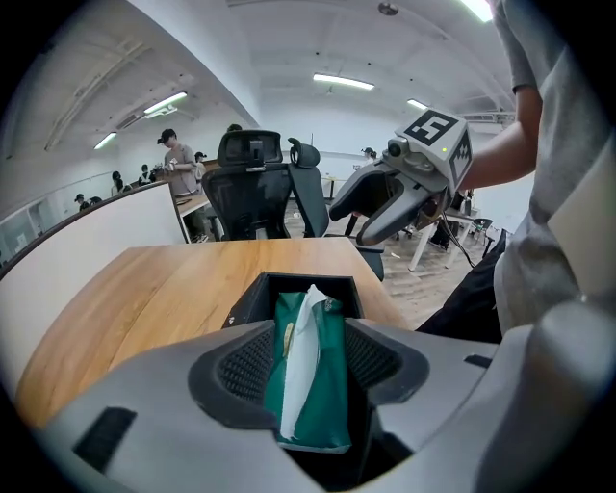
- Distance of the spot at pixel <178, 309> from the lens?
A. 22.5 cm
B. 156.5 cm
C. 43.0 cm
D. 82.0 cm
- A. 22.5 cm
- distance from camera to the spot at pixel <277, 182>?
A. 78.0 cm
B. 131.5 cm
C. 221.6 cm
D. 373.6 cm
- A. 78.0 cm
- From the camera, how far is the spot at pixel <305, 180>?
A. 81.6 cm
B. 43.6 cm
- A. 81.6 cm
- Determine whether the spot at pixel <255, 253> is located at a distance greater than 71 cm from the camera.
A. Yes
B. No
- B. No
